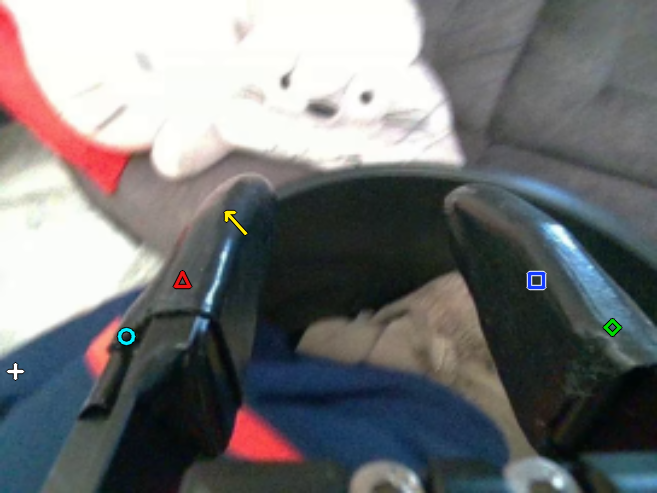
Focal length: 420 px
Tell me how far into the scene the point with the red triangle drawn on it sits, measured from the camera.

6.4 cm

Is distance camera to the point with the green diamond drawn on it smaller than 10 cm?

yes

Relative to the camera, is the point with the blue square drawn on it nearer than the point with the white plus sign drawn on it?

yes

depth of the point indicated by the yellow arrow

7.7 cm

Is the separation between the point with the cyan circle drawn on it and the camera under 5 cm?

no

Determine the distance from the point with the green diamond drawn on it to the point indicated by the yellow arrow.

6.4 cm

